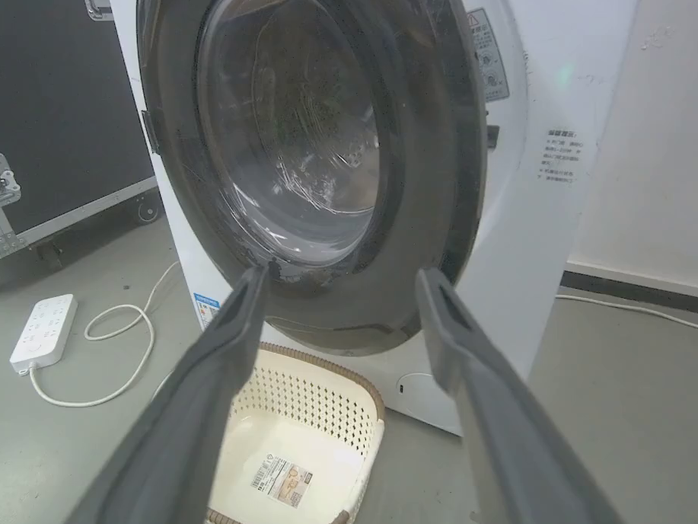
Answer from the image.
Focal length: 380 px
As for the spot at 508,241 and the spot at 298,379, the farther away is the spot at 298,379.
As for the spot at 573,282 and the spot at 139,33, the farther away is the spot at 573,282.
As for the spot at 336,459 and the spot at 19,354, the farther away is the spot at 19,354.
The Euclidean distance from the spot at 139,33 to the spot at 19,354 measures 741 millimeters.
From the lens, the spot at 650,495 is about 535 millimeters away.
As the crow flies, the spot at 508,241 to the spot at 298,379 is 380 millimeters.
